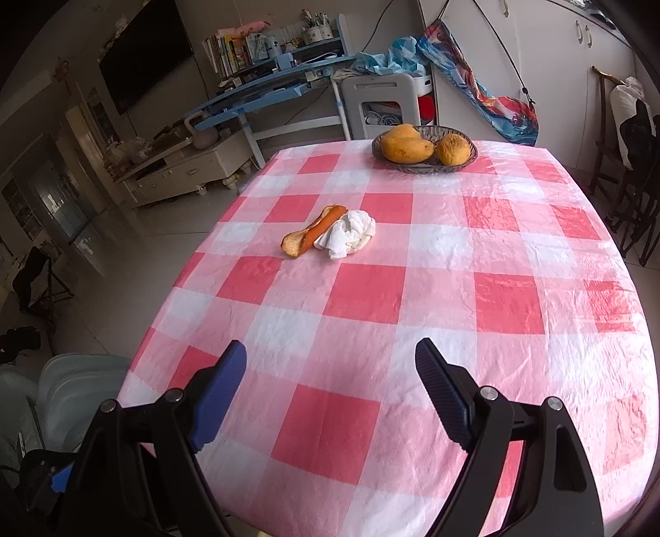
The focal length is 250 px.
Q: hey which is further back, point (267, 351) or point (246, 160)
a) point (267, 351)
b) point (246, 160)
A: b
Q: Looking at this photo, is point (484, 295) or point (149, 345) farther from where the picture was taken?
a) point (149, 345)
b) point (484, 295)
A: a
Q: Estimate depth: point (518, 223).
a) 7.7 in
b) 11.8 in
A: a
